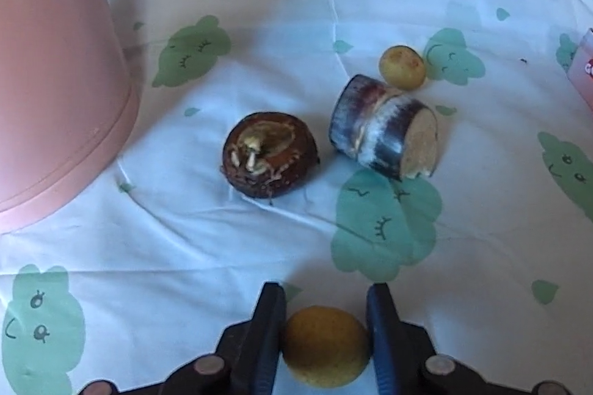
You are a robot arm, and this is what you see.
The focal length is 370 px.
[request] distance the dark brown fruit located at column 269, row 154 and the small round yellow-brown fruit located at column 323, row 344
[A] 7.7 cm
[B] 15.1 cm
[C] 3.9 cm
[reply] [A]
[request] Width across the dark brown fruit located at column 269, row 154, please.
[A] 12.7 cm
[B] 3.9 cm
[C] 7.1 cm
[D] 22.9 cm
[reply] [B]
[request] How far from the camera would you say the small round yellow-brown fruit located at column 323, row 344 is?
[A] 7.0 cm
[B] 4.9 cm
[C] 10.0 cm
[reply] [C]
